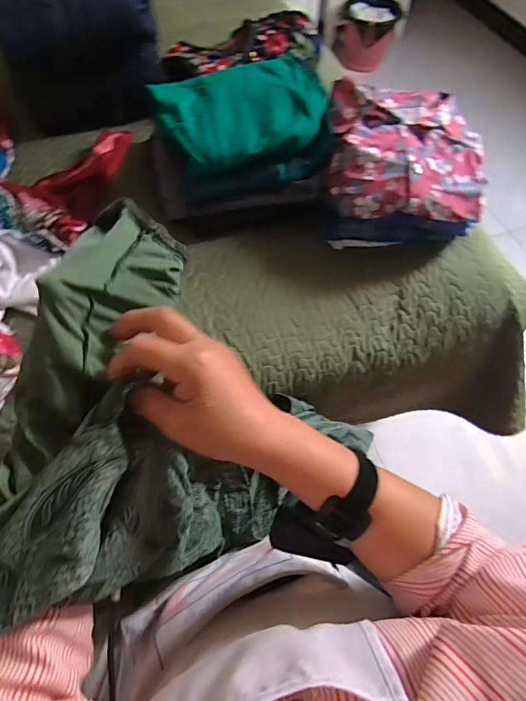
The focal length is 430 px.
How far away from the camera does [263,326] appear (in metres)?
0.636

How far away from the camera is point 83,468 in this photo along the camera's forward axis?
0.288 metres

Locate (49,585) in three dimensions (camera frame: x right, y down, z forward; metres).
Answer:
(-0.132, 0.146, 0.266)

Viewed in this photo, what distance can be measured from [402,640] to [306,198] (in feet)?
1.868

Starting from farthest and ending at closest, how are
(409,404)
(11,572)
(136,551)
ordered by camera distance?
(409,404) → (136,551) → (11,572)

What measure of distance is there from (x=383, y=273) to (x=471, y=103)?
1.658 meters

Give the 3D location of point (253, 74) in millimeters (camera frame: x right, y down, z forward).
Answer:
(-14, -414, 641)

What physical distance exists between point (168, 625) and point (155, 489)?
0.518 feet

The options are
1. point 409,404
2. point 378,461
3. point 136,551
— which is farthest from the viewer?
point 378,461

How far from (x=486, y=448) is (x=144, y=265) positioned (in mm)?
1076

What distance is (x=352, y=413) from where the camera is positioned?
0.789 m

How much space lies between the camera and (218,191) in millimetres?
643

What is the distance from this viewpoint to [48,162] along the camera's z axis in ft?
2.694

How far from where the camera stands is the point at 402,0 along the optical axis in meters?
2.005

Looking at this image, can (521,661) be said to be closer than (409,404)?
Yes

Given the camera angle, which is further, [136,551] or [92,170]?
[92,170]

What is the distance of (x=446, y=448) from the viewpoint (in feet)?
3.731

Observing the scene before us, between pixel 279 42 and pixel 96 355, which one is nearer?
pixel 96 355

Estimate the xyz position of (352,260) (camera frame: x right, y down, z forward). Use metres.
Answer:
(0.146, -0.148, 0.701)

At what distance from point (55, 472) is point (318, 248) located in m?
0.534

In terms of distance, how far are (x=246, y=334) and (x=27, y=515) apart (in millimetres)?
392

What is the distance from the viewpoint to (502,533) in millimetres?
1077

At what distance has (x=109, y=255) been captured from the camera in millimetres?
344
